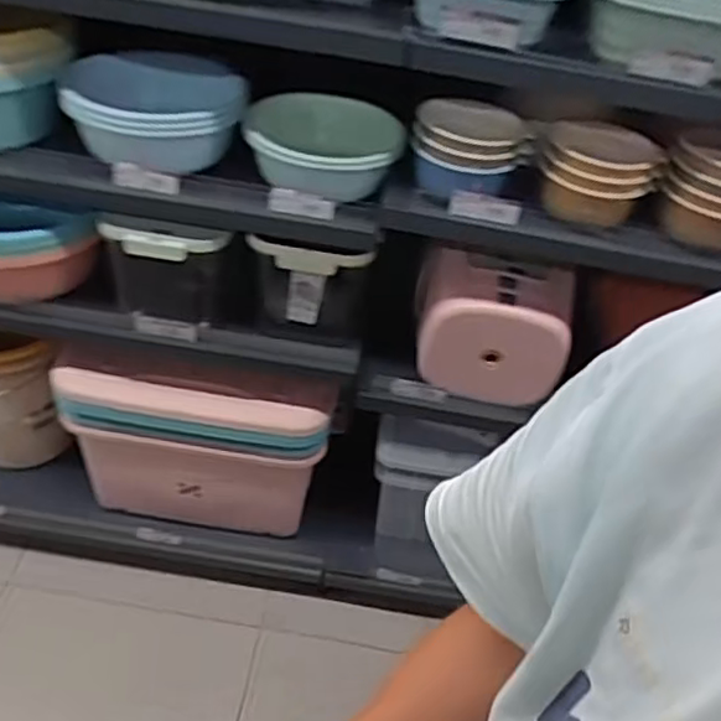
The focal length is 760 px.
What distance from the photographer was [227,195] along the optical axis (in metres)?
1.214

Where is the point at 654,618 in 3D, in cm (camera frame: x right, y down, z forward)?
(11.6, 10.2, 29.9)

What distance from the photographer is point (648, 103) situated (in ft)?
3.528

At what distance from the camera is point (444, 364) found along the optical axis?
1381mm

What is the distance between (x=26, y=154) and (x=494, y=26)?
0.749 m

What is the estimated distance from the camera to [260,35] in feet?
3.290

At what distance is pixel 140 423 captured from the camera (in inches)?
60.89

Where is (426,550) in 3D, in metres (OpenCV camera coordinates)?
(0.154, 0.443, 1.771)

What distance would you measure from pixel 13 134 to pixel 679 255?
109.6cm

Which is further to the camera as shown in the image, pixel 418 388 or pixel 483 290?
pixel 418 388

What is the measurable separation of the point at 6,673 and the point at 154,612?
12.90 inches

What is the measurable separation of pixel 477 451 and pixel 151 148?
85.1cm

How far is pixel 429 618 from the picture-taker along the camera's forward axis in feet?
6.235

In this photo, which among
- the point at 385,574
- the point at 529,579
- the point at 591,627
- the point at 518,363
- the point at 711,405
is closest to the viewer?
the point at 711,405

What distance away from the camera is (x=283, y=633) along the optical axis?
1789 mm

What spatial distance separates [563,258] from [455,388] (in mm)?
331

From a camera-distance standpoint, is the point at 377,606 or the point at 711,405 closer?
the point at 711,405

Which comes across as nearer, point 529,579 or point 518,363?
point 529,579

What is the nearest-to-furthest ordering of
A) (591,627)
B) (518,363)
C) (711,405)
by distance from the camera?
(711,405) → (591,627) → (518,363)

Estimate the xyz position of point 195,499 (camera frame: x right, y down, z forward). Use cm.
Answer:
(-38.1, 32.1, 175.0)

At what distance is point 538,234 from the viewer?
1.171m

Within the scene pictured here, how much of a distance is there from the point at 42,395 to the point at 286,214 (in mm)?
879

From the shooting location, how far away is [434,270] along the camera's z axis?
1473mm
